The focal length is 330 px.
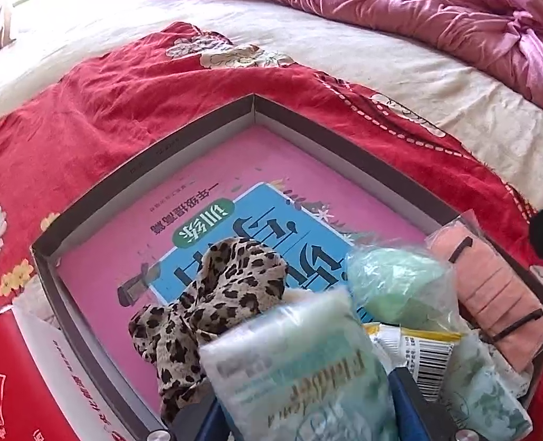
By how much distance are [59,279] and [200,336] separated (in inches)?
5.69

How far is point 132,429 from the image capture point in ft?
0.39

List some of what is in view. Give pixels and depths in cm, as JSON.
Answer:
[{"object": "pale green tissue pack", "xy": [313, 412], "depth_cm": 7.9}, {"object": "shallow grey box", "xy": [145, 159], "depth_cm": 24.1}, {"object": "leopard-print cloth", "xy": [212, 297], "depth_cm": 13.5}, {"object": "bagged peach cloth", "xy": [493, 291], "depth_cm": 14.6}]

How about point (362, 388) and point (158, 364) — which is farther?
point (158, 364)

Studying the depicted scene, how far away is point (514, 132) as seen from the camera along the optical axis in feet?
1.08

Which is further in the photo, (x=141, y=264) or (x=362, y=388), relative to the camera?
(x=141, y=264)

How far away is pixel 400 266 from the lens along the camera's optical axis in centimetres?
15.1

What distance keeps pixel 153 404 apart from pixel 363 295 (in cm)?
13.1

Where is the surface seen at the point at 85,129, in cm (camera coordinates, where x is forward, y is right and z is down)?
(32.5, -21.7, -11.7)

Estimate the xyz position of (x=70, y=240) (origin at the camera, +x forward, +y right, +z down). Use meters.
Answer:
(0.209, -0.150, 0.006)

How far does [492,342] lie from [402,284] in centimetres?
6.8

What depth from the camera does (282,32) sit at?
49.6 cm

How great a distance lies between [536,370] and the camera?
0.410 ft

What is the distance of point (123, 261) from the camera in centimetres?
20.9

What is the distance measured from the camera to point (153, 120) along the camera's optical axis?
0.32m

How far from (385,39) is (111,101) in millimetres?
443

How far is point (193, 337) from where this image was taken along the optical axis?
0.13 meters

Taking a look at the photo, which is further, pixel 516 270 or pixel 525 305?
pixel 516 270
